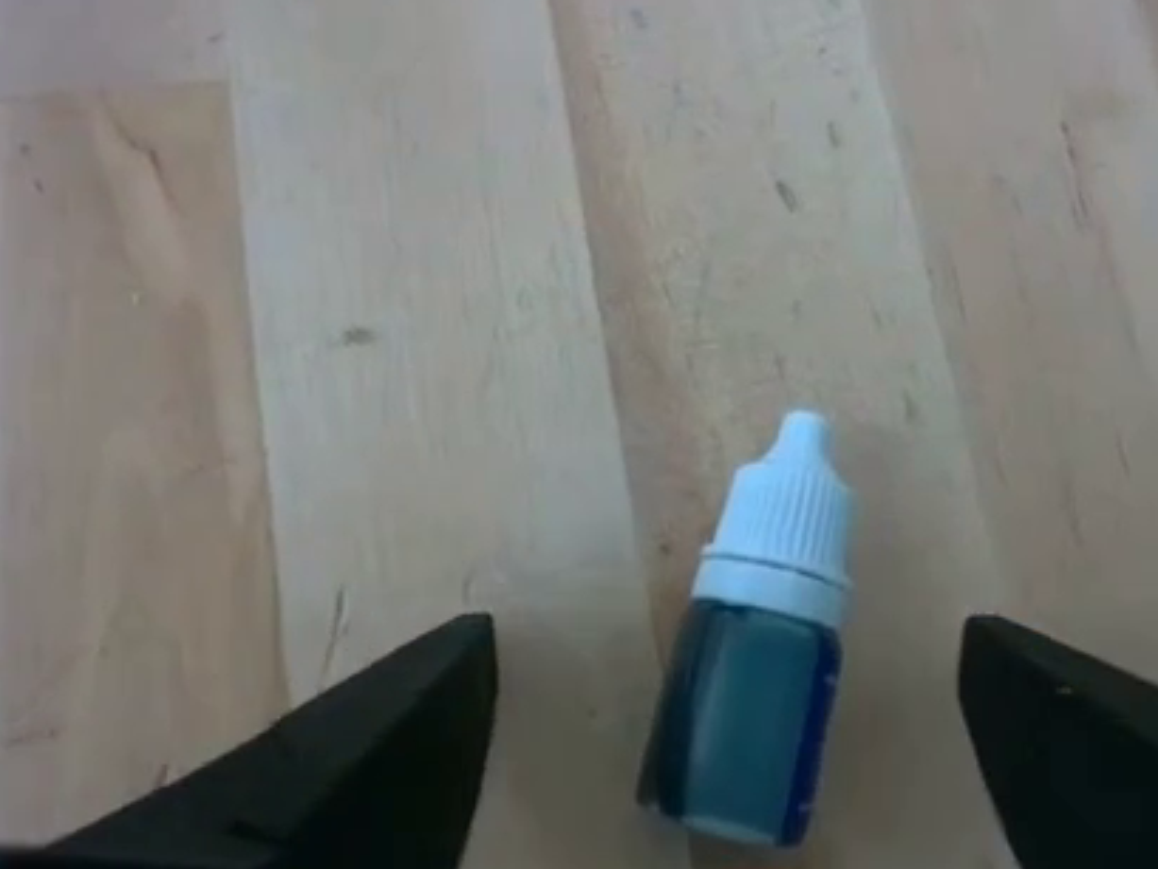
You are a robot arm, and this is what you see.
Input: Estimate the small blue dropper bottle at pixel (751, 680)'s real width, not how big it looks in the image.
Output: Approximately 16 mm.
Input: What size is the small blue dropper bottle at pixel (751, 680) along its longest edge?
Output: Approximately 48 mm.
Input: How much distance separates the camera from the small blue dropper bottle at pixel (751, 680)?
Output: Approximately 94 mm.
